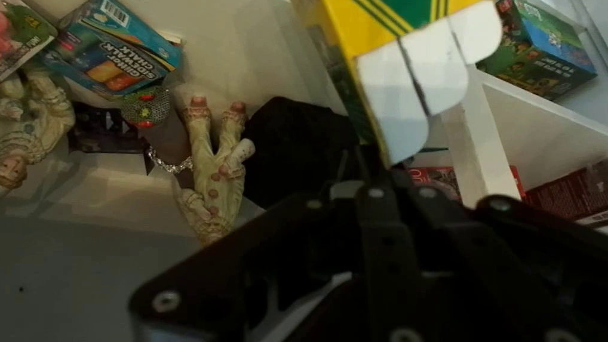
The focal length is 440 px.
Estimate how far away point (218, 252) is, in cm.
10.0
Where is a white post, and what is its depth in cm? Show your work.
Pixel: (477, 132)
Edges: (447, 146), (498, 130)
Span in the image = √((498 − 447)² + (146 − 130)²) = 53 px
True span ≈ 5.0 cm
Depth = focal length × true span / span in the image = 440 × 5.0 / 53 = 41.5 cm
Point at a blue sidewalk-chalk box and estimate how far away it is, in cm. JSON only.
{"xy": [115, 55], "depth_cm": 38.5}
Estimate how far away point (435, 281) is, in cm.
9.4
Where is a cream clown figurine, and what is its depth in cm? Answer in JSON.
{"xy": [211, 168], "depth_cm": 47.6}
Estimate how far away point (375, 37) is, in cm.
13.2
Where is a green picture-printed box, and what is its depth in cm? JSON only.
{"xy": [542, 46], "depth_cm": 71.8}
